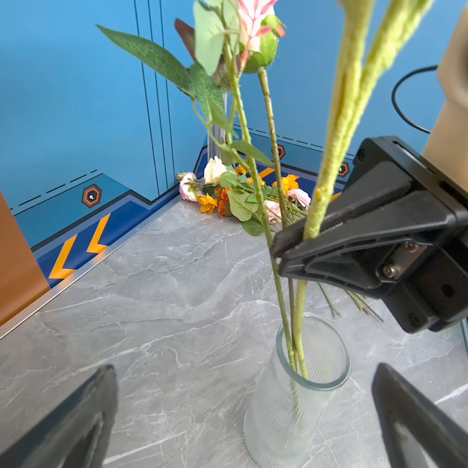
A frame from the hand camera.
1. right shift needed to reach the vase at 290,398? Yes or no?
Yes
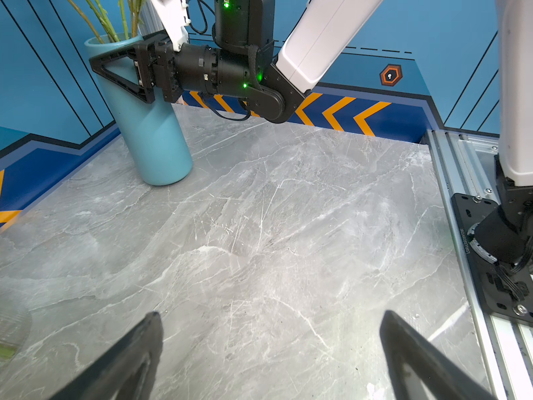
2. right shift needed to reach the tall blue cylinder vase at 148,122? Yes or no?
No
